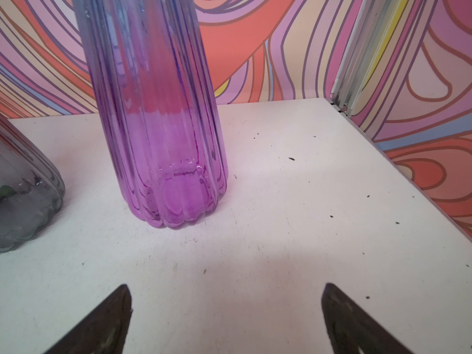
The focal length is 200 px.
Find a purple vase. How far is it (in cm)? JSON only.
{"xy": [141, 36], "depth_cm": 11.7}
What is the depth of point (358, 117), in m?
0.407
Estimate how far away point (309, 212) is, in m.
0.210
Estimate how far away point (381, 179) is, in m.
0.241
